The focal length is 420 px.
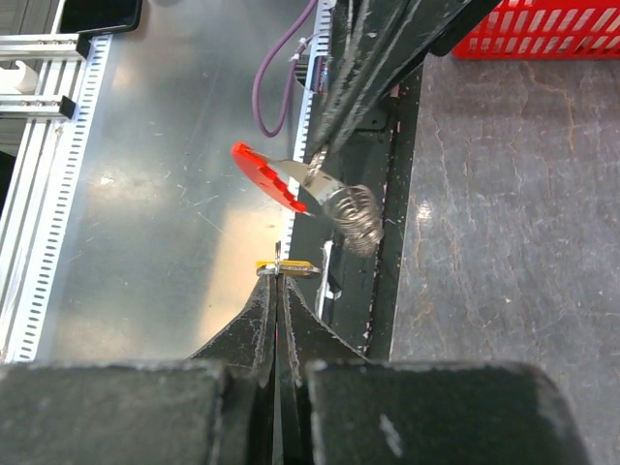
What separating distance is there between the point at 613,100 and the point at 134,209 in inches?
25.16

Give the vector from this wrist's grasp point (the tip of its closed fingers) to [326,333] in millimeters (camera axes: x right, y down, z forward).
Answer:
(16, 4, -56)

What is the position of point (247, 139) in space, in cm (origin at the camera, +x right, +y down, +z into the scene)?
(-8.9, -13.3, 59.0)

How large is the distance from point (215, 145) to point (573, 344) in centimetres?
51.0

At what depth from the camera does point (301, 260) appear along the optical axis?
54.2 cm

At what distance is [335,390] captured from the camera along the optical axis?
33 mm

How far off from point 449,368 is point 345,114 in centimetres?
14.9

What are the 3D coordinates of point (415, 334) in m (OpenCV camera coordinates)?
(0.125, 0.122, 0.508)

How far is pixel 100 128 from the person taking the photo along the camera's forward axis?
635 mm

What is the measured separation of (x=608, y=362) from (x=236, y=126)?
0.54 metres

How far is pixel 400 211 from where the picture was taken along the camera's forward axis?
55.5 centimetres

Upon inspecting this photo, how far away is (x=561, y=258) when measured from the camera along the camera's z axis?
1.636ft

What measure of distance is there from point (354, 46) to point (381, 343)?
0.42 meters

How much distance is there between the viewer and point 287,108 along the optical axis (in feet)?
1.93

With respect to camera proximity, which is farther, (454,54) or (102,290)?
(102,290)

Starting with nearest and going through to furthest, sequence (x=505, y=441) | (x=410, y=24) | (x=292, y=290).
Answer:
(x=505, y=441) → (x=292, y=290) → (x=410, y=24)

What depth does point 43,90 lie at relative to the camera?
2.200ft

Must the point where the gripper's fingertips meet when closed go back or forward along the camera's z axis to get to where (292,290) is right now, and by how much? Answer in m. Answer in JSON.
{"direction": "back", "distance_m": 0.023}

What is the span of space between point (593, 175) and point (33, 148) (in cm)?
80.0

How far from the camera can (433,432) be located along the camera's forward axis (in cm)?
3.1

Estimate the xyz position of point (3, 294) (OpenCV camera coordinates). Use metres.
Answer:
(-0.473, 0.097, 0.609)

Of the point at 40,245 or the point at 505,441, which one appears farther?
the point at 40,245

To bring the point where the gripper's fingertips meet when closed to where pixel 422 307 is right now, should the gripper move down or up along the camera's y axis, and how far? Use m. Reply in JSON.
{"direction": "down", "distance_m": 0.073}

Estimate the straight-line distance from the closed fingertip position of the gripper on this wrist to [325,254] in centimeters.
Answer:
39.2

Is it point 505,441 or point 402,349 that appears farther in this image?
point 402,349

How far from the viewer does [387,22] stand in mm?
154

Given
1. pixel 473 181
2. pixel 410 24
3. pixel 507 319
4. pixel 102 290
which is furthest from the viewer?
pixel 102 290
